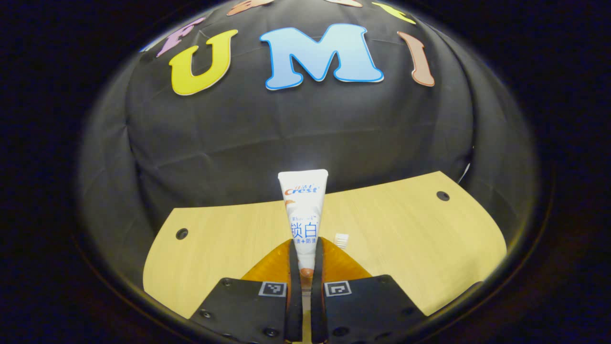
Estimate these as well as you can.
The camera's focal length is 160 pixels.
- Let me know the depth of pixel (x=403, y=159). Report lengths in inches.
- 22.9 inches
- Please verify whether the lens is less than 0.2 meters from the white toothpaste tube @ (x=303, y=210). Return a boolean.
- true
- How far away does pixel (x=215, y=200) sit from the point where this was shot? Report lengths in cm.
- 64.0 centimeters
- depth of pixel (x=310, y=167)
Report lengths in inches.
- 23.0 inches
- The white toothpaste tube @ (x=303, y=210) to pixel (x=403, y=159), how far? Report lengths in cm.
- 64.2 centimeters
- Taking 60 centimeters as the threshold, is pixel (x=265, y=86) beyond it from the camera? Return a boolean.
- false
